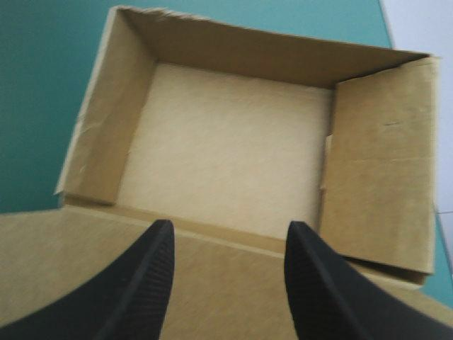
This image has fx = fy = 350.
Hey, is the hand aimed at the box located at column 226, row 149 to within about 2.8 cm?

no

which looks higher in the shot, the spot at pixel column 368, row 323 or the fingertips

The fingertips.

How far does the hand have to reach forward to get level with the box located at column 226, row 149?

26.2 cm.

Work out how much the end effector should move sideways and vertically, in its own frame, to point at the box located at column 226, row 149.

0.1 cm left, 6.0 cm down.

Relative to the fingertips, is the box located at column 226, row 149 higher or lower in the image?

Higher.

